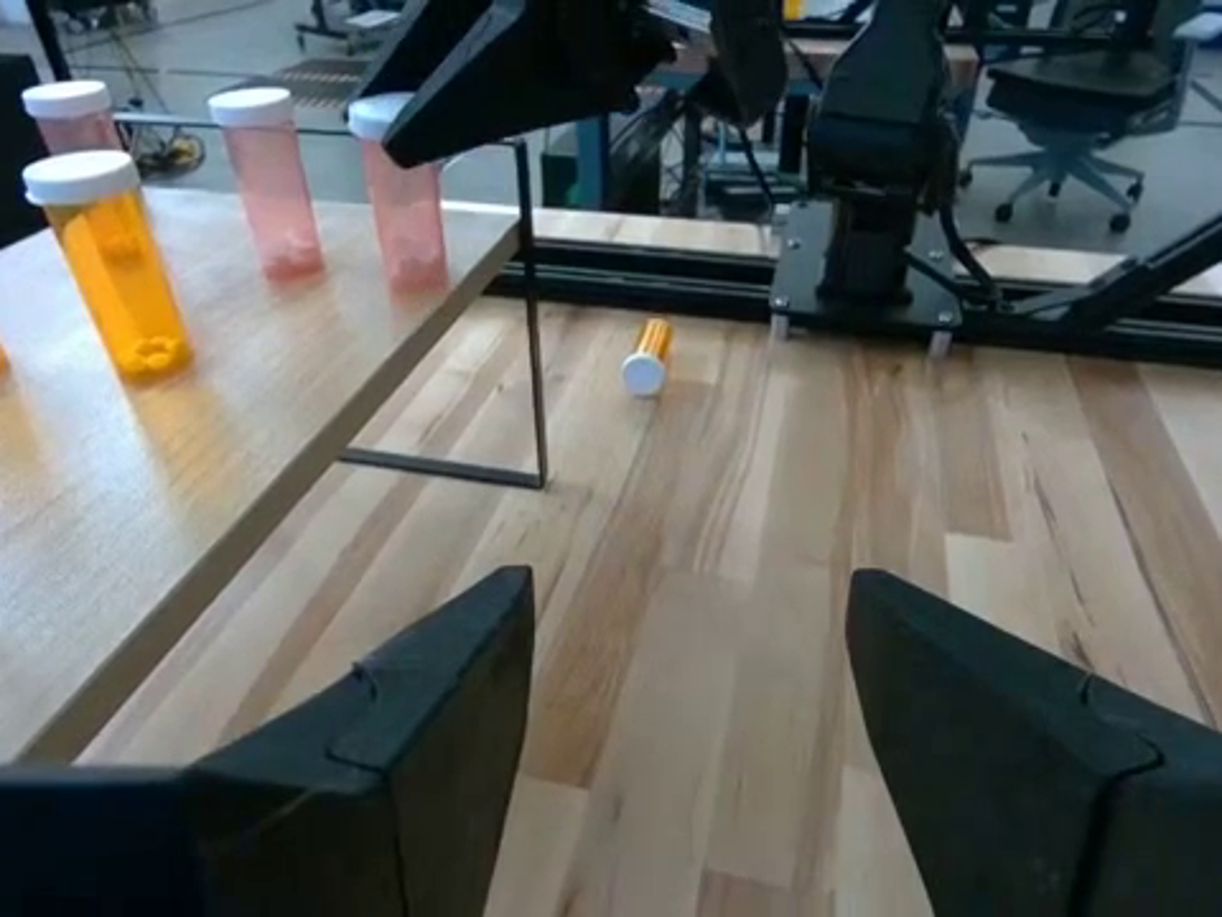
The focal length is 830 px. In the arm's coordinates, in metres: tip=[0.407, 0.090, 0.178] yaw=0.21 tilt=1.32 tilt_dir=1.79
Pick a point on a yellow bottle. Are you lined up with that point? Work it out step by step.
Yellow bottle: at (80, 182)
Going straight down, the gripper lands: below the image
Error right in the image ≈ -0.156 m
Error up in the image ≈ 0.138 m
Image right, in the arm's axes = (cos(yaw), sin(yaw)) = (cos(0.21), sin(0.21)) = (0.978, 0.208)
Image up, in the arm's axes = (-sin(yaw), cos(yaw)) = (-0.208, 0.978)
Move = error right * image right + error up * image up = -0.156 * (0.978, 0.208) + 0.138 * (-0.208, 0.978) = (-0.181, 0.103) m
Target = tip + move = (0.407, 0.090) + (-0.181, 0.103) = (0.226, 0.193) m
Length of the move = sqrt((-0.181)^2 + 0.103^2) = 0.208 m
Lined up (within 0.02 m)? 0.208 >= 0.02, so no
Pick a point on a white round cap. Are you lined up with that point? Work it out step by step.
White round cap: at (80, 98)
Going straight down, the gripper lands: below the image
Error right in the image ≈ -0.206 m
Error up in the image ≈ 0.232 m
Image right, in the arm's axes = (cos(yaw), sin(yaw)) = (cos(0.21), sin(0.21)) = (0.978, 0.208)
Image up, in the arm's axes = (-sin(yaw), cos(yaw)) = (-0.208, 0.978)
Move = error right * image right + error up * image up = -0.206 * (0.978, 0.208) + 0.232 * (-0.208, 0.978) = (-0.250, 0.184) m
Target = tip + move = (0.407, 0.090) + (-0.250, 0.184) = (0.157, 0.274) m
Length of the move = sqrt((-0.250)^2 + 0.184^2) = 0.310 m
Lined up (within 0.02 m)? 0.310 >= 0.02, so no
